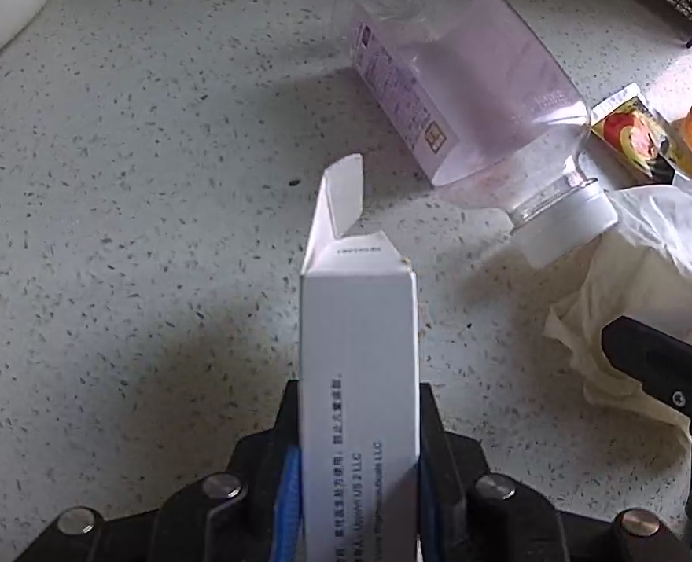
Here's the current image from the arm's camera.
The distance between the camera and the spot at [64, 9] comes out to 19cm.
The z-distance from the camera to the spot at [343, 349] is 9cm.
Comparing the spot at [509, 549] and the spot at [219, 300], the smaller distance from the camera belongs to the spot at [509, 549].
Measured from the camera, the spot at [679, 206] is 17cm away.
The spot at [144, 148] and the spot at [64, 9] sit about 11cm from each other.
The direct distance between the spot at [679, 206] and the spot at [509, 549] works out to 18cm.
